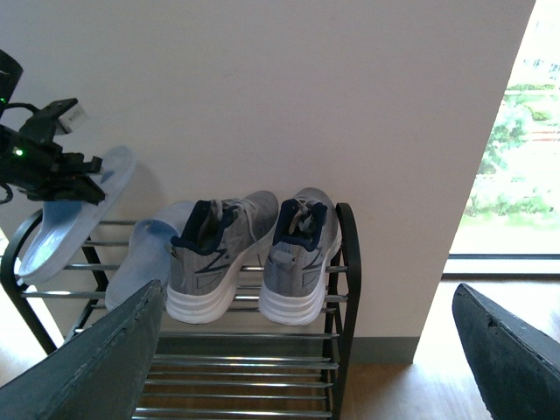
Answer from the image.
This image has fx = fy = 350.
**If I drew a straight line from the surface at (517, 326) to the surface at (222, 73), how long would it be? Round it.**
52 centimeters

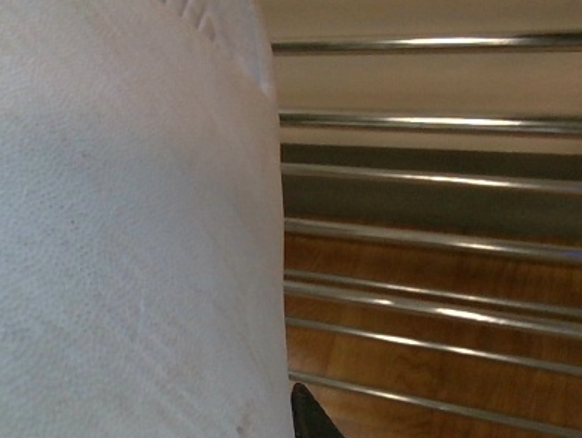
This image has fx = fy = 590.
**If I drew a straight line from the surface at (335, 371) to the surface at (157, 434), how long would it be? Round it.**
54 centimeters

